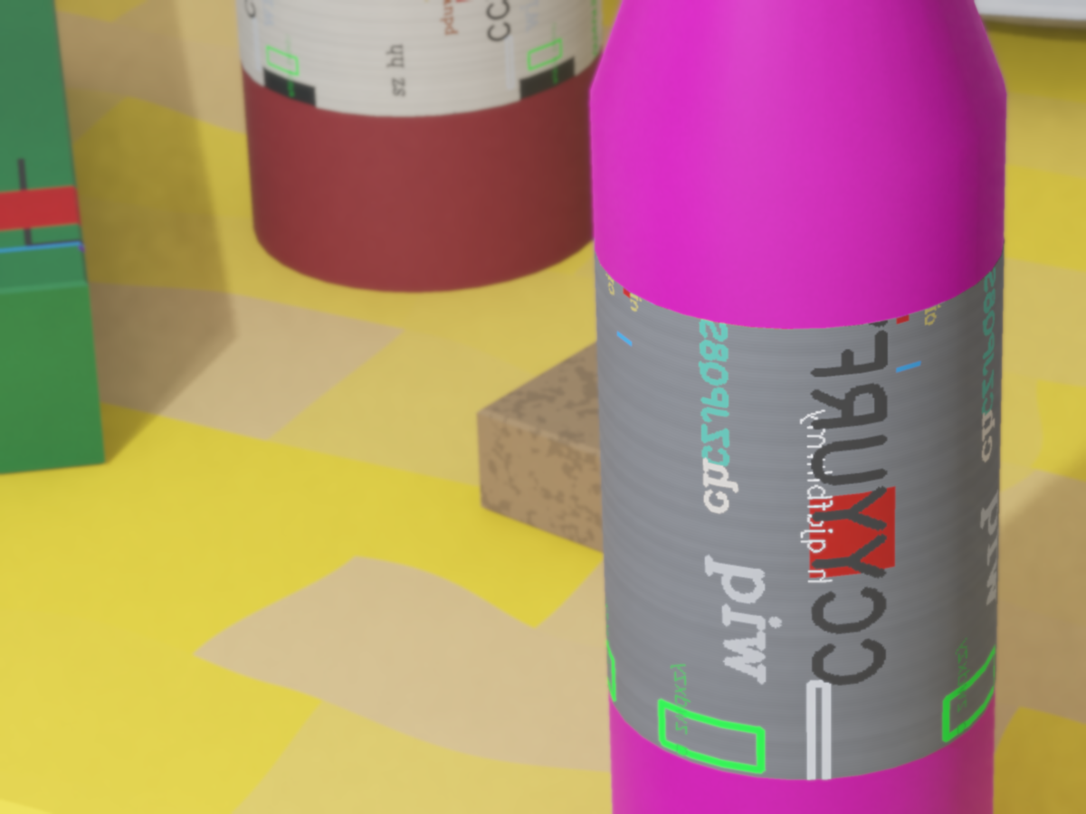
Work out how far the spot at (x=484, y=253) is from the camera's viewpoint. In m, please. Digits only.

0.854

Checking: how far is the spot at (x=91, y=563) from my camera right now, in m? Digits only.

0.762

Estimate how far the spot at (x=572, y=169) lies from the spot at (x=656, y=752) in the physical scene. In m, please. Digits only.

0.254

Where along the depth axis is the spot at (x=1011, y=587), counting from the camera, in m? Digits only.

0.743

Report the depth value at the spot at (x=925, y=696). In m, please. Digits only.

0.616

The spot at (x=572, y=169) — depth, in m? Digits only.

0.861

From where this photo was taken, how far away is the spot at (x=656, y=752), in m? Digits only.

0.628

